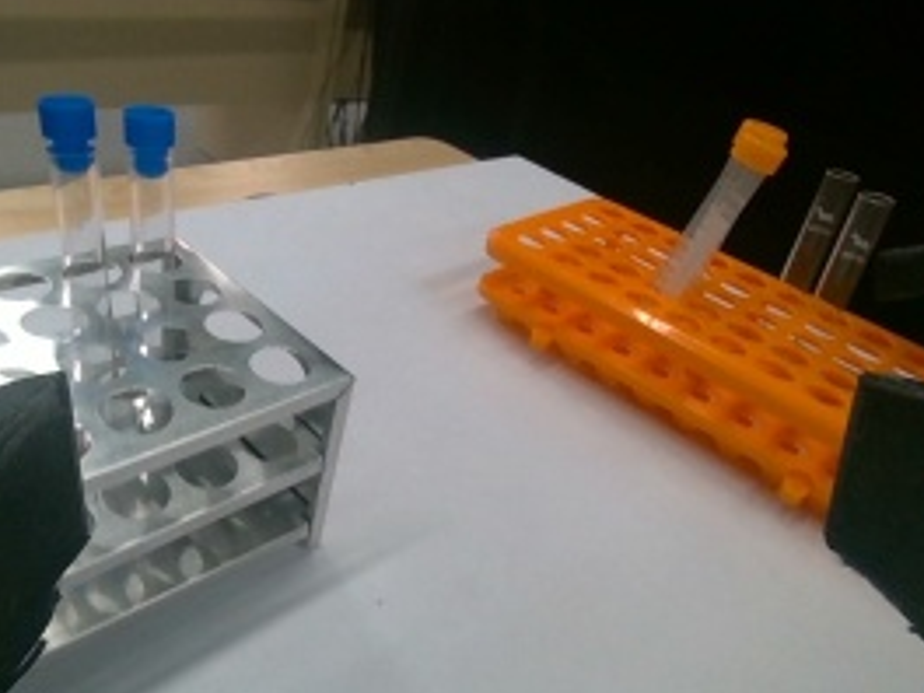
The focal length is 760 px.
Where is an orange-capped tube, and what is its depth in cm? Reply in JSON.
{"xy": [757, 148], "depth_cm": 32.9}
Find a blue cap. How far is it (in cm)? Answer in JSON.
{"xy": [145, 117], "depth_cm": 23.2}
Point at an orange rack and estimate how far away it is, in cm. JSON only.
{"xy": [743, 358], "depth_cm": 33.7}
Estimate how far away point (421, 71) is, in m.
1.472
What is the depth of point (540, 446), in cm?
34.3
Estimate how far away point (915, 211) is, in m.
0.959
